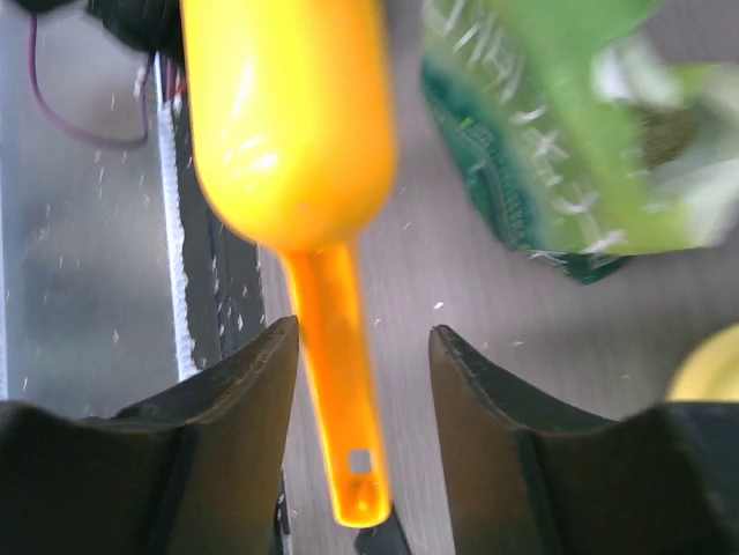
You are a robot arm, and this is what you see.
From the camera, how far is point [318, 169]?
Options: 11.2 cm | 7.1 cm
11.2 cm
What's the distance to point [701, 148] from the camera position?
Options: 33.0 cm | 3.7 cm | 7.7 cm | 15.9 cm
15.9 cm
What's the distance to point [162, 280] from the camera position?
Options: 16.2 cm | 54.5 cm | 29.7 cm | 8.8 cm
54.5 cm
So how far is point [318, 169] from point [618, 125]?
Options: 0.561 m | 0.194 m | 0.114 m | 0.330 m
0.114 m
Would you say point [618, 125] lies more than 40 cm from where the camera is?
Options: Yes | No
No
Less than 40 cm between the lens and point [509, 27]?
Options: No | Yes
Yes
